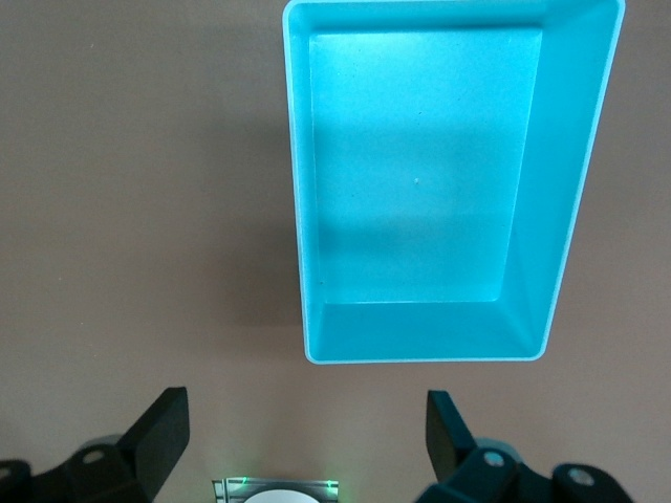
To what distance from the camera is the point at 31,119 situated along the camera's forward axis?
1.352 feet

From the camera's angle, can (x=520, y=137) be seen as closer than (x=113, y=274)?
Yes

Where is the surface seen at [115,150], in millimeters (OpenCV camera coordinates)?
(-234, -108, 424)

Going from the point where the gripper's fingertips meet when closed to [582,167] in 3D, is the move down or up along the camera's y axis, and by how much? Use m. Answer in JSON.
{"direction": "up", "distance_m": 0.131}

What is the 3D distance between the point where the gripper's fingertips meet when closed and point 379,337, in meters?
0.283

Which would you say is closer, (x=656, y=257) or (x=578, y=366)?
(x=656, y=257)

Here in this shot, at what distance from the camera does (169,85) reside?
0.398m

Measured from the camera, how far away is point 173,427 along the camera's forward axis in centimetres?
13.7

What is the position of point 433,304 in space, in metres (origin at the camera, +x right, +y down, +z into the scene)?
(0.115, 0.062, 0.492)

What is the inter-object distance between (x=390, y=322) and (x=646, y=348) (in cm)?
35.0

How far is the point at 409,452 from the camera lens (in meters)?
0.602

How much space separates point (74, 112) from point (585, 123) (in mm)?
477

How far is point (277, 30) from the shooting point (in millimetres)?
379

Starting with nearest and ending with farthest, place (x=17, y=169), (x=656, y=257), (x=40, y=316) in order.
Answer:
(x=17, y=169) → (x=656, y=257) → (x=40, y=316)

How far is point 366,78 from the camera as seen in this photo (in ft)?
1.295

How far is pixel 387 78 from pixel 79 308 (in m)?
0.456

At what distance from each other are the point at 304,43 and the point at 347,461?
1.852ft

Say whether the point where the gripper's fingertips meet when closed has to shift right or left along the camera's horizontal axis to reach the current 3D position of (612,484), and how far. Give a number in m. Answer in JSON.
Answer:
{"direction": "right", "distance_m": 0.076}

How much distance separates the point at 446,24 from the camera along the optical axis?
1.221ft

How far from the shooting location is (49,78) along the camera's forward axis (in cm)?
39.6

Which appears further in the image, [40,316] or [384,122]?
[40,316]

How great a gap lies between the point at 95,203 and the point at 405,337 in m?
0.372

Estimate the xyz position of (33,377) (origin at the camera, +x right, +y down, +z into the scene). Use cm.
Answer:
(-41.7, 17.1, 54.9)

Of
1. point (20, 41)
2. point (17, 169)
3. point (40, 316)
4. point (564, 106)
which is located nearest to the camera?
point (564, 106)

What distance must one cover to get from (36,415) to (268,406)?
33.7 centimetres

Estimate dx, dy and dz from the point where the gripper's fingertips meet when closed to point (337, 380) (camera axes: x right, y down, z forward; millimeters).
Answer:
(9, 113, 384)

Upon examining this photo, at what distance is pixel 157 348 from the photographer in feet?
1.730
